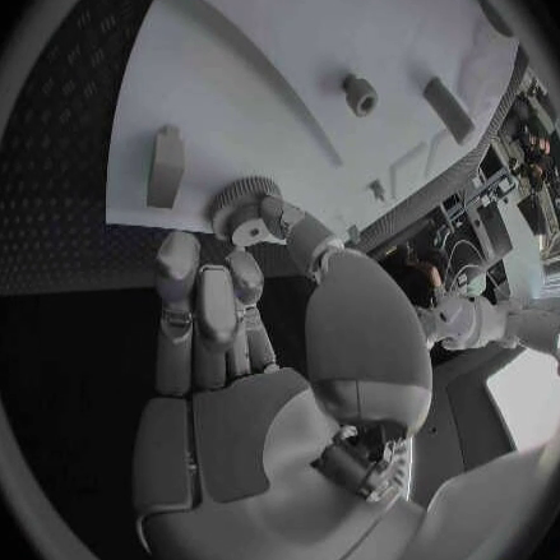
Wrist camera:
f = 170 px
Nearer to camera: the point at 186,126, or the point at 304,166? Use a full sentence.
Of the point at 304,166 and the point at 186,126, the one nearer the lens is the point at 186,126.

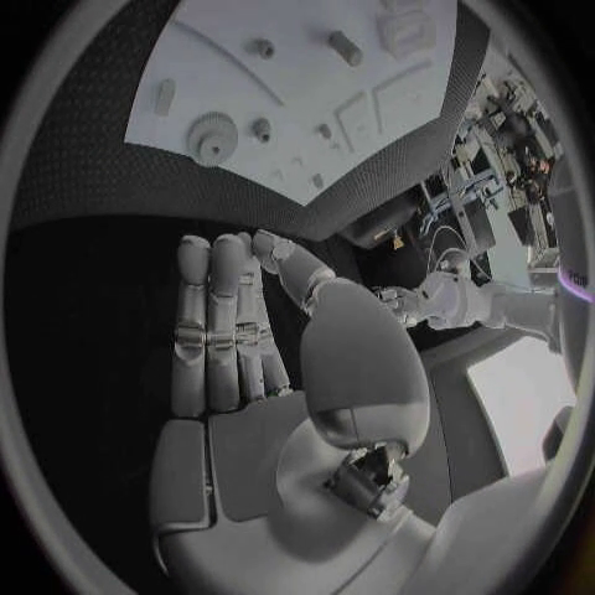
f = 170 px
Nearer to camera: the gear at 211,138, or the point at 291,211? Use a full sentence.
Of the point at 291,211 and the gear at 211,138, the one nearer the lens is the gear at 211,138.

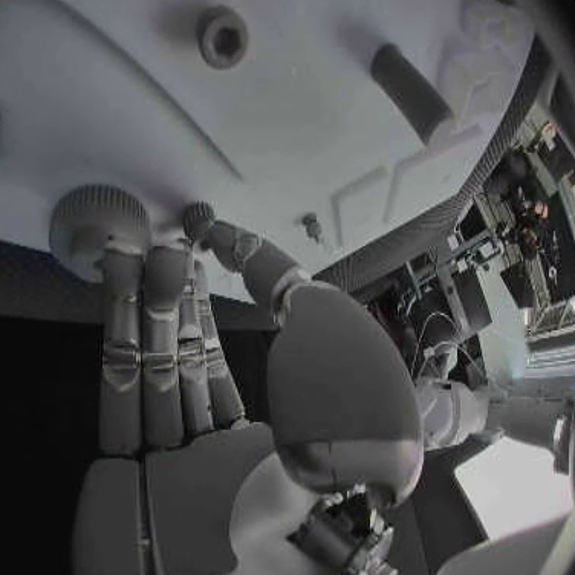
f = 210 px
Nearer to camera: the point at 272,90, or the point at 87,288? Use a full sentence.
Of the point at 87,288 and the point at 272,90, the one nearer the lens is the point at 272,90.

